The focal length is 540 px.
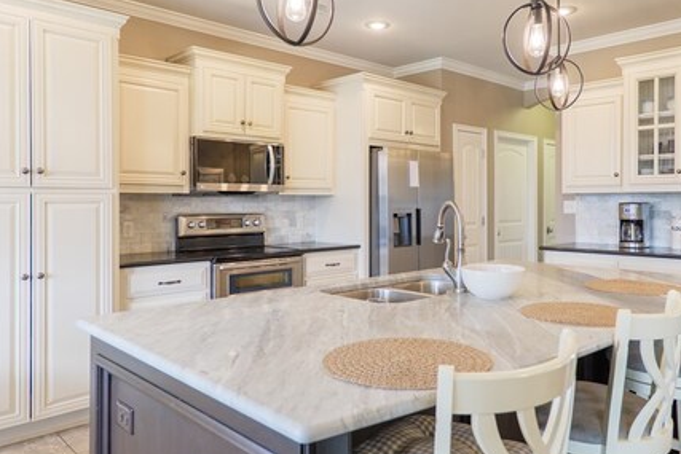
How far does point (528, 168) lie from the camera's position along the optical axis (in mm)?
6038

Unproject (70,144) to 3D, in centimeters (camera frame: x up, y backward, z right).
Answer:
(45, -307, -144)

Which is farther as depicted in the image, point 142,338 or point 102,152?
point 102,152

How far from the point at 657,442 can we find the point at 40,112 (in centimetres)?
312

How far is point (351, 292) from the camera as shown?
233cm

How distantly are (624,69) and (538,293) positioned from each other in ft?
8.65

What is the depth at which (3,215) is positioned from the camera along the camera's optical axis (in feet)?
9.47

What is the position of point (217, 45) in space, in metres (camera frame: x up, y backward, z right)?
(1.41, -4.24, -0.94)

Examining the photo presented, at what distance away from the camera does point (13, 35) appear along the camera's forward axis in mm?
2883

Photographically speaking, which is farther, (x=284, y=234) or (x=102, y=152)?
(x=284, y=234)

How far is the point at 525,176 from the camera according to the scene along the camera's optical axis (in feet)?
19.7

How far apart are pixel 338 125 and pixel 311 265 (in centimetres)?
127

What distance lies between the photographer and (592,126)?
4.13 metres

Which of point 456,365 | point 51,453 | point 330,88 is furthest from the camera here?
point 330,88

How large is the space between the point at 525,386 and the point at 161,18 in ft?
12.5

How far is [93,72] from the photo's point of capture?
3.12 m

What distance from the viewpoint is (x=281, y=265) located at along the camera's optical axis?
393 centimetres

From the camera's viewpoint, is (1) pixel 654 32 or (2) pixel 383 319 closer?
(2) pixel 383 319

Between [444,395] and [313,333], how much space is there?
2.38 ft

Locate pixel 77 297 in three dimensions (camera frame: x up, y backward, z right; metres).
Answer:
(-0.38, -3.13, -1.42)

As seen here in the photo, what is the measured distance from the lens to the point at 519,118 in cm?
589

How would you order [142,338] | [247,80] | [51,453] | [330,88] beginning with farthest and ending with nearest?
[330,88] → [247,80] → [51,453] → [142,338]

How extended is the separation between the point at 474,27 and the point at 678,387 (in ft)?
10.1
